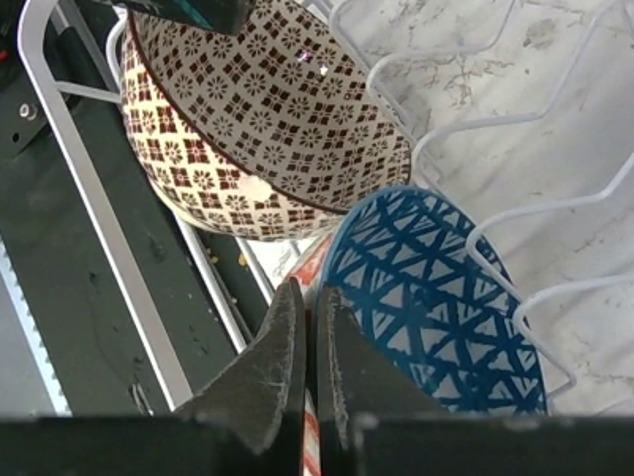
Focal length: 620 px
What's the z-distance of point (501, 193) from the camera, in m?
0.259 m
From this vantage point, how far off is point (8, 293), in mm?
393 mm
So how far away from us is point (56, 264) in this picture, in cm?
37.4 cm
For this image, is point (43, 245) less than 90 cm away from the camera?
Yes
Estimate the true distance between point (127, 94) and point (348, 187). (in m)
0.089 m
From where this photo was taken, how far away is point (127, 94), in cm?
19.3 cm
